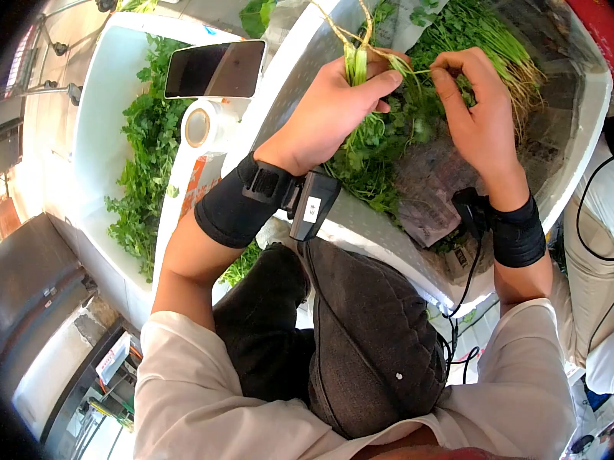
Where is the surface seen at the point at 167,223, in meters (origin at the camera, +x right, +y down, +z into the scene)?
(-0.234, -0.010, 0.345)

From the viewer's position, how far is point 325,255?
0.969 ft

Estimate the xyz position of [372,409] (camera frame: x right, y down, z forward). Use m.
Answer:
(0.048, 0.145, 0.143)

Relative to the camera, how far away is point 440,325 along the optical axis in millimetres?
743

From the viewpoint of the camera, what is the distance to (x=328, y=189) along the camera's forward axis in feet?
0.708

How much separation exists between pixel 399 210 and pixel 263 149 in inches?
11.65

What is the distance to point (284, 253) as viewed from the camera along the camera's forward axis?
0.543 meters

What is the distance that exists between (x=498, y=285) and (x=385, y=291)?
0.189 metres

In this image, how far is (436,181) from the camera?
34.8cm

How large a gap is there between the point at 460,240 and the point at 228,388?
0.458 m

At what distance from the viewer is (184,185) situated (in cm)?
31.6

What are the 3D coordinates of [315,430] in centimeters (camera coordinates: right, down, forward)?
(0.2, 15.7, 13.4)

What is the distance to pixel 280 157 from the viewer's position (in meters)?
0.203

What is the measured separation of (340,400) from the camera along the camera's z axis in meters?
0.157

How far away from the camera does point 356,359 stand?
16.7 cm

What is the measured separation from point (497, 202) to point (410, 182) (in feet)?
0.644
